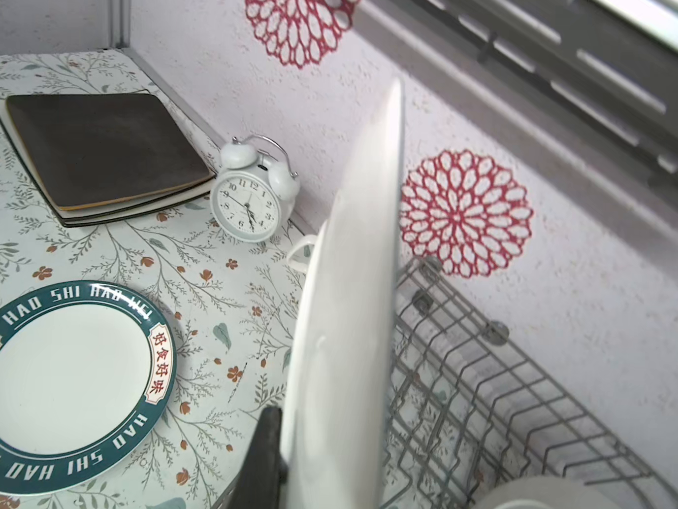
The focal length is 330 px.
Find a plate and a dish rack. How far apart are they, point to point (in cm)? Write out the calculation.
Plate: at (58, 380), depth ≈ 31.6 cm
Dish rack: at (488, 424), depth ≈ 47.5 cm
Difference in the image plane ≈ 51.6 cm
Depth difference = 47.5 - 31.6 = 15.9 cm
Total distance = √(difference in the image plane² + depth difference²) = √(51.6² + 15.9²) = 54.0 cm
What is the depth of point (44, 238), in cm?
39.1
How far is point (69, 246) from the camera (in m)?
0.397
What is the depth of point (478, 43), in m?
0.268
